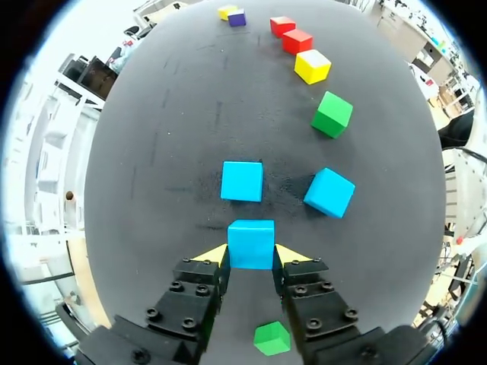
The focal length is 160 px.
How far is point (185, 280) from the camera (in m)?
0.066
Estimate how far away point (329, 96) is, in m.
0.123
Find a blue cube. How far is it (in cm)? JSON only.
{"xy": [250, 241], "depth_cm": 9.7}
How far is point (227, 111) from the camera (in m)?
0.165
